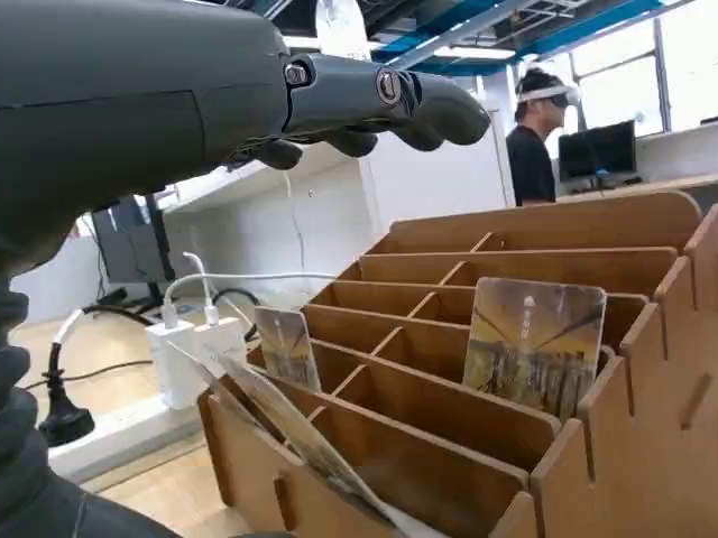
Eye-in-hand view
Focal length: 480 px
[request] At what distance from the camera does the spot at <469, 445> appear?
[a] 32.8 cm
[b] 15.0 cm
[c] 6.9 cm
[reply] b
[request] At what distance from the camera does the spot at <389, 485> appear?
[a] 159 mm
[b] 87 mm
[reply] a
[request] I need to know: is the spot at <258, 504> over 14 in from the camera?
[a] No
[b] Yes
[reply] a
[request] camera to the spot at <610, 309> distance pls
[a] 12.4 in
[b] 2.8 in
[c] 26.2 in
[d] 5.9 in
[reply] d
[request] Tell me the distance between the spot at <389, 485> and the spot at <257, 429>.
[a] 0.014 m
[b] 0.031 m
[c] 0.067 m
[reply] c
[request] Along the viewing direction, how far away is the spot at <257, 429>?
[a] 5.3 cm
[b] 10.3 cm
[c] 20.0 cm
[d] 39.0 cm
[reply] c
